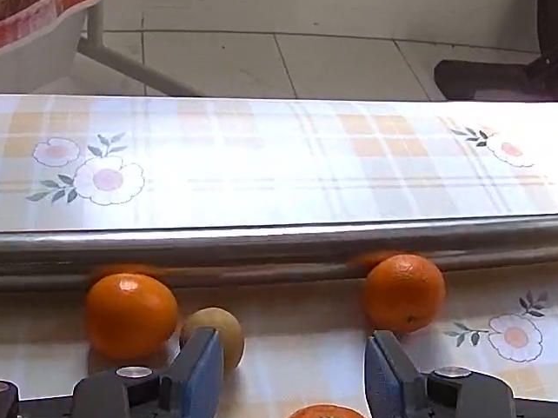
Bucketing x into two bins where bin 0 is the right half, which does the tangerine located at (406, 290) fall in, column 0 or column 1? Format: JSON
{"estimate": "column 0"}

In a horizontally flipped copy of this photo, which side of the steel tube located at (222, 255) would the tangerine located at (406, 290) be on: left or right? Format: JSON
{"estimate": "left"}

